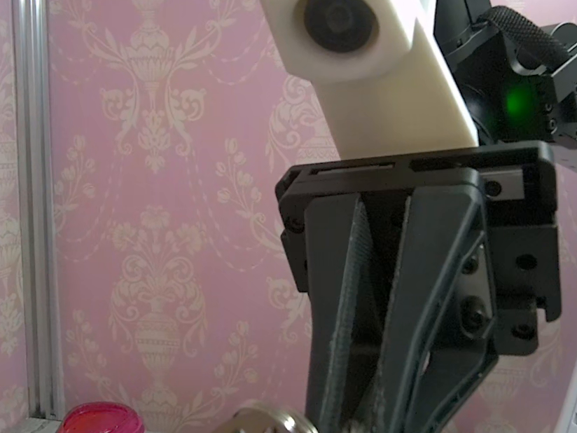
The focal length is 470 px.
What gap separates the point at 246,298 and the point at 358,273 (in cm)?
65.2

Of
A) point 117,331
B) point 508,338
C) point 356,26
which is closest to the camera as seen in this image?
point 356,26

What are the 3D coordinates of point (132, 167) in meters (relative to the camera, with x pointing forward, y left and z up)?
(0.807, 0.245, 0.077)

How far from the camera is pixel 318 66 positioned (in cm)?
13.5

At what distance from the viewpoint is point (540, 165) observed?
142mm

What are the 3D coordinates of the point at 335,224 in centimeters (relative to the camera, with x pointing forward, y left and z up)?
(15.3, -1.6, -0.2)

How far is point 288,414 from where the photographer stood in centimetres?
10.4

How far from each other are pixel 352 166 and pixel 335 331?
6.4 cm

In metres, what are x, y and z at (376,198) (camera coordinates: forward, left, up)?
(0.157, -0.030, 0.006)

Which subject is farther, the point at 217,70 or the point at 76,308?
the point at 76,308

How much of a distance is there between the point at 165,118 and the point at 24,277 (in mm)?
347

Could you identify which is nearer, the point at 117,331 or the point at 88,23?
the point at 88,23

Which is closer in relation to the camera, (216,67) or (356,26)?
(356,26)

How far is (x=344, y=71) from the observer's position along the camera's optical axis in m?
0.134

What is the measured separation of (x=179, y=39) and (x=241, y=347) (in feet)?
1.533

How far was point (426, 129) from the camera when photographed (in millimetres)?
156

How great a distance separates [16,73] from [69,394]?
51.4cm

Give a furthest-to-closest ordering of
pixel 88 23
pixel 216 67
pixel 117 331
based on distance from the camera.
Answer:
pixel 117 331 > pixel 88 23 > pixel 216 67

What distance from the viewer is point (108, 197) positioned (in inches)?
32.58

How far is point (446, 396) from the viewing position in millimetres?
138

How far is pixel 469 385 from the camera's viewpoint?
14.5 cm

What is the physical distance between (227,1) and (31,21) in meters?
0.318

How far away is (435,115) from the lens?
0.152 m
